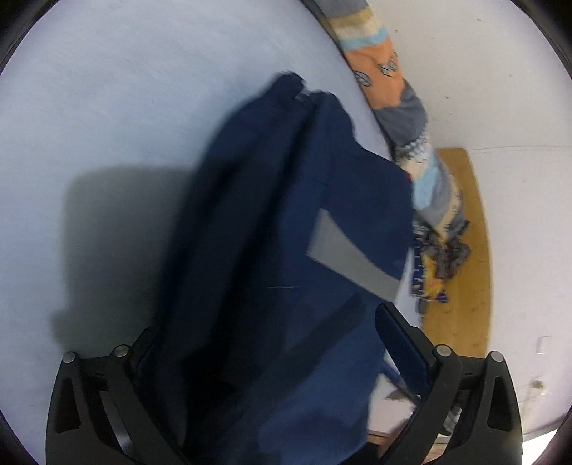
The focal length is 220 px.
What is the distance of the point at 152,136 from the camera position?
84 millimetres

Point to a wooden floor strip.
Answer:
(475, 292)

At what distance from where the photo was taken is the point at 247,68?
0.444 feet

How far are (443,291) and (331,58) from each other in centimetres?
98.5

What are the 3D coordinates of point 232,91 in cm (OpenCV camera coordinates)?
(-3.6, -10.3, 12.4)

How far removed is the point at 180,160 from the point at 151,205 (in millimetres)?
28

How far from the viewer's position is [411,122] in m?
0.459

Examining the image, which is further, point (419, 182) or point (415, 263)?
point (415, 263)

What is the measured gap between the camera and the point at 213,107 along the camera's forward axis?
0.370 feet

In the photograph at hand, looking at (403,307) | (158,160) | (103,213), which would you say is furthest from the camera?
(403,307)

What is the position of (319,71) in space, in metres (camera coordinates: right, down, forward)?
(0.051, -0.248, 0.250)

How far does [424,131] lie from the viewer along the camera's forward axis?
48.9 centimetres

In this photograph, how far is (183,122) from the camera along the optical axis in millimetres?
97

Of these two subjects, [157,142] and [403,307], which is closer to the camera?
[157,142]

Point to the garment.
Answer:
[279, 250]

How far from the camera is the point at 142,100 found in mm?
77

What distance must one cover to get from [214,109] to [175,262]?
9.3 cm

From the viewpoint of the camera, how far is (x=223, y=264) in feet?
0.289

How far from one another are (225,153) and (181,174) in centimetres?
2.8
